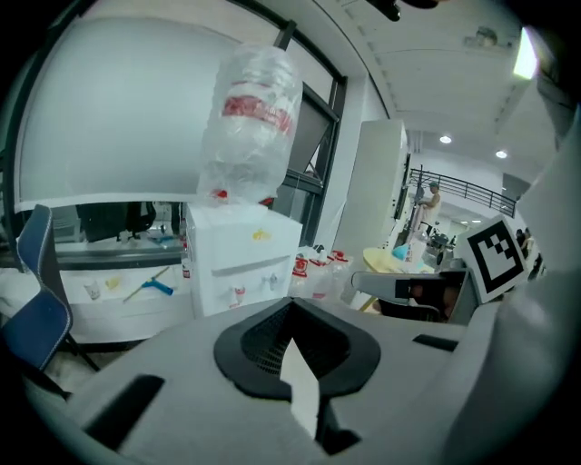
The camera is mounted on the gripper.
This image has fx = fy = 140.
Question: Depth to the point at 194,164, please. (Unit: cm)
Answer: Roughly 70.9 cm.

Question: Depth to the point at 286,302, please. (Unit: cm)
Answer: Roughly 9.5 cm.

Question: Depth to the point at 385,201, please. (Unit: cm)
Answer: Roughly 105.3 cm.

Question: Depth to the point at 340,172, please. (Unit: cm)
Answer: Roughly 135.1 cm.

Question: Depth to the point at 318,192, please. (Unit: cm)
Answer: Roughly 148.1 cm.

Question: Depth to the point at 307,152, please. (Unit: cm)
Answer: Roughly 131.5 cm.

